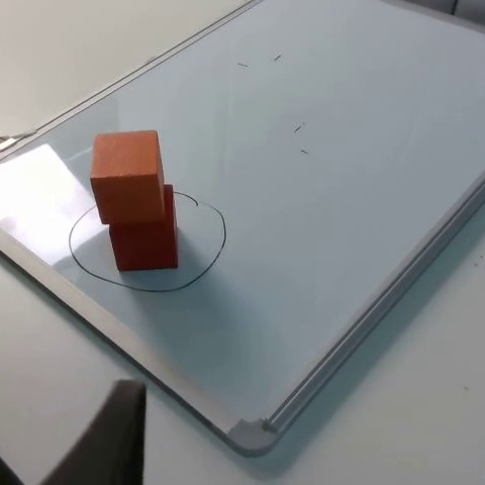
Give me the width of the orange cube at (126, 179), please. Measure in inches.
2.0 in
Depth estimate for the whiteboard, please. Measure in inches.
24.1 in
